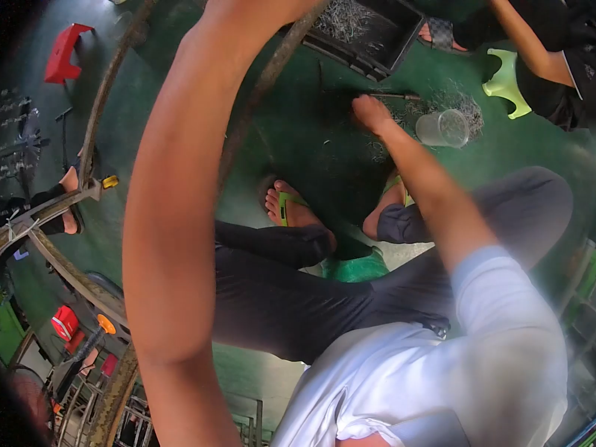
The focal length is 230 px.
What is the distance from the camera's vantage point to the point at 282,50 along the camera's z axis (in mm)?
373

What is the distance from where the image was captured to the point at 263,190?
60.9 cm

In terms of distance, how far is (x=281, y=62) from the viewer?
15.25 inches

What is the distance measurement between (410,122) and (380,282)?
1.514 ft

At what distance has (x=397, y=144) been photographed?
39.1 cm

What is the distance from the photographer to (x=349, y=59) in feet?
1.561

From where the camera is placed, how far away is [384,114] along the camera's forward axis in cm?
44.6

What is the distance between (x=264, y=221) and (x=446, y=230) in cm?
47.5

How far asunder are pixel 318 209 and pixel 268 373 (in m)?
0.834

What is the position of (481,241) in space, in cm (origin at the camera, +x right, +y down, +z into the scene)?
(21.3, 2.2, 20.4)

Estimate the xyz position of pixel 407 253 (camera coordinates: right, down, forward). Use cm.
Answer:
(37.5, 10.6, 72.2)

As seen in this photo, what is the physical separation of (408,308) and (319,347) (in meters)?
0.187

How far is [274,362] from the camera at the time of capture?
0.916 metres

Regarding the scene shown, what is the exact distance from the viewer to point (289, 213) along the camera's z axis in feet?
1.970

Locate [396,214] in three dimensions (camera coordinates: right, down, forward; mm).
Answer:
(248, -23, 546)

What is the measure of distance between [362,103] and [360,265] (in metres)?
0.413

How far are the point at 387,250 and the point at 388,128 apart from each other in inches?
16.40

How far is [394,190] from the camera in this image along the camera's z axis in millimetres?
581
